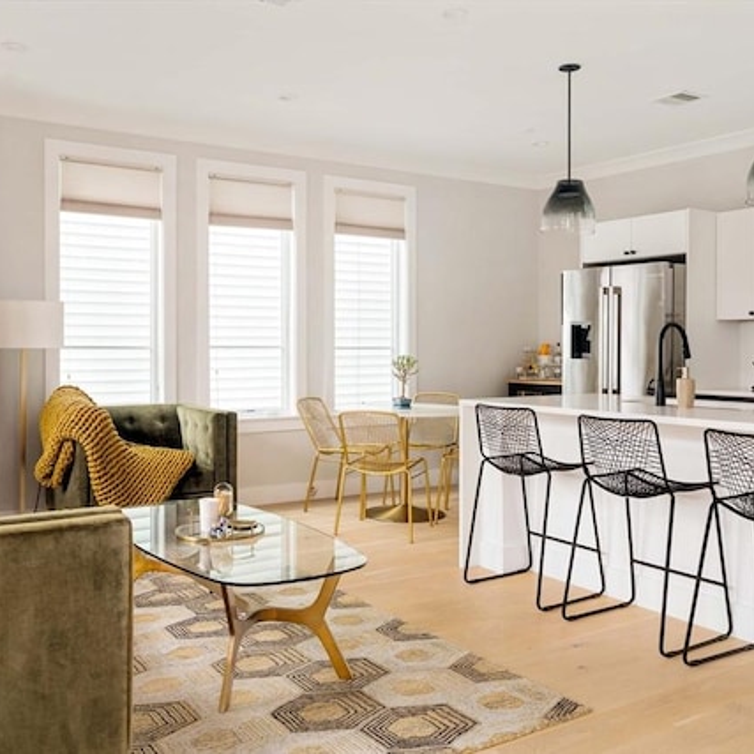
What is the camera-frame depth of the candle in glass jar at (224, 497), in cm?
352.0
